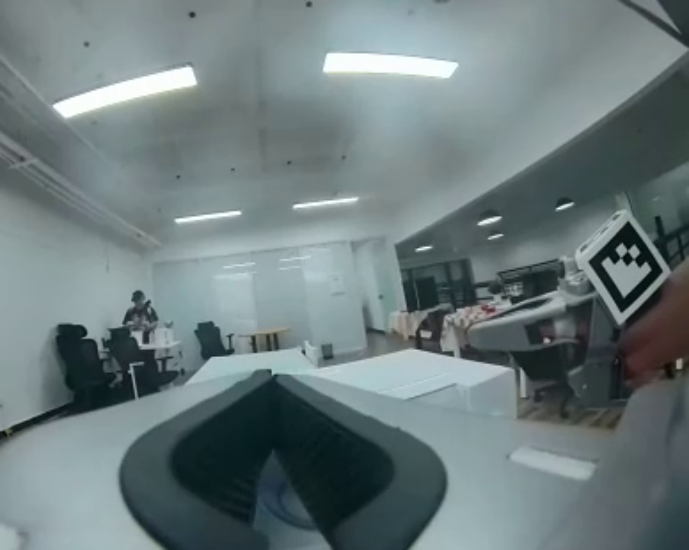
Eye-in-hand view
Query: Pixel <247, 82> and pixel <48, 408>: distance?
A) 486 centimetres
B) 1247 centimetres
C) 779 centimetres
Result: A
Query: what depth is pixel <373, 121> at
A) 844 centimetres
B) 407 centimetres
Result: B
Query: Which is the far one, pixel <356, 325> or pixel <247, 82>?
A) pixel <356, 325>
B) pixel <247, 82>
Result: A
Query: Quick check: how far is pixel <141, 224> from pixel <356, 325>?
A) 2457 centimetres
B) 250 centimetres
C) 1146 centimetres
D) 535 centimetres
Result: D
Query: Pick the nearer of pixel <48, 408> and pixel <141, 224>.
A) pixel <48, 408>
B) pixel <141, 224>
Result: A
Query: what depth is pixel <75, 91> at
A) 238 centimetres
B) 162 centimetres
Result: B
